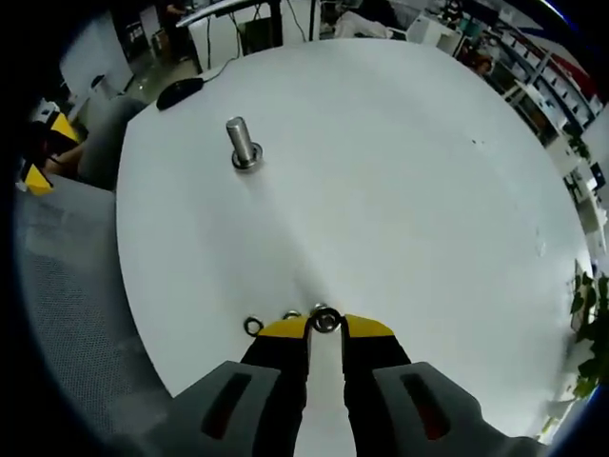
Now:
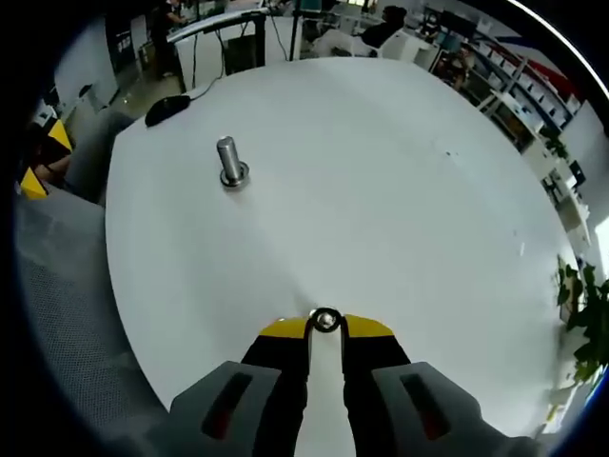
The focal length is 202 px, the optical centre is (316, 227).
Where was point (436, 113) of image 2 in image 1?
[460, 100]
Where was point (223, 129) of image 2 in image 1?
[236, 111]
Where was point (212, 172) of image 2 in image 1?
[224, 155]
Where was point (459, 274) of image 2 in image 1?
[478, 273]
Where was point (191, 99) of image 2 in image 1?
[205, 81]
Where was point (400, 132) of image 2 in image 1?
[424, 117]
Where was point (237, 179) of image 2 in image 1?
[249, 161]
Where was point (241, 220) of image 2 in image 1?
[253, 205]
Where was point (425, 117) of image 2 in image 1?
[450, 103]
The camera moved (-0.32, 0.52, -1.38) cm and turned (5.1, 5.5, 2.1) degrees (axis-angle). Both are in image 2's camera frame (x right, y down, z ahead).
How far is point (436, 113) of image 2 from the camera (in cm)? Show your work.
Same point in image 1: (460, 100)
Lens distortion: too large to triangulate
Depth ≈ 39.4 cm
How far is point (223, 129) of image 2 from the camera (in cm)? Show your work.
Same point in image 1: (236, 111)
Lens distortion: too large to triangulate
Depth ≈ 27.3 cm
